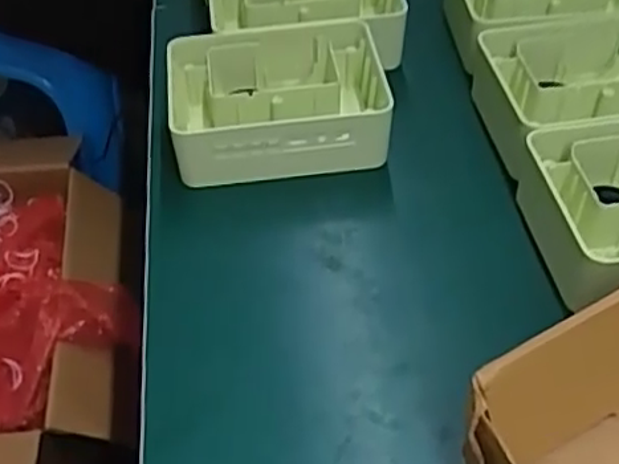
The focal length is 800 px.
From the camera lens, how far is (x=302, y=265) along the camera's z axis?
19.06 inches

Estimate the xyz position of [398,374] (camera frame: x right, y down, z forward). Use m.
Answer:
(0.046, 0.075, 0.423)

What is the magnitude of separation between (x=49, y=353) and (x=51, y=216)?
0.207 metres

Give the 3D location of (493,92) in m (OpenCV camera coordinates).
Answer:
(0.124, -0.095, 0.548)

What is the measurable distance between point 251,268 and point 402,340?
0.365 feet

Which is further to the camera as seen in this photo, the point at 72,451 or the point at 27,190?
the point at 27,190

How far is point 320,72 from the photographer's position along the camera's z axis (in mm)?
591

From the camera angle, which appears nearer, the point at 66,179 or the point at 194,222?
the point at 194,222

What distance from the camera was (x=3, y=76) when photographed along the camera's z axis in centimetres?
121.8

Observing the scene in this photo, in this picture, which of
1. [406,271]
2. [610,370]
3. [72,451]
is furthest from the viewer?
[72,451]

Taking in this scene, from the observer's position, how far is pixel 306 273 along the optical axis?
477 mm

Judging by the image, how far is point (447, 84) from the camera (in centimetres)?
58.1

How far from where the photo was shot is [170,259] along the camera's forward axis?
51.2cm

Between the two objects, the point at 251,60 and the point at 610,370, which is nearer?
the point at 610,370

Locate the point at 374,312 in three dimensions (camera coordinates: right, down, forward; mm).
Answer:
(36, 45, 453)

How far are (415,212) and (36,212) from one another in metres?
0.683

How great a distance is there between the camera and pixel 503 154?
0.508 m

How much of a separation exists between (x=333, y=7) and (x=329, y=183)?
15.8cm

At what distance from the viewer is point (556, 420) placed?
0.382 meters

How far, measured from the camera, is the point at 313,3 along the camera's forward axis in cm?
58.6

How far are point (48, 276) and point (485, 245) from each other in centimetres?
66.3

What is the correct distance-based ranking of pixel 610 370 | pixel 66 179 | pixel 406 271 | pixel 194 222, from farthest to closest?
pixel 66 179 → pixel 194 222 → pixel 406 271 → pixel 610 370

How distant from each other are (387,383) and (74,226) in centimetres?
88.8
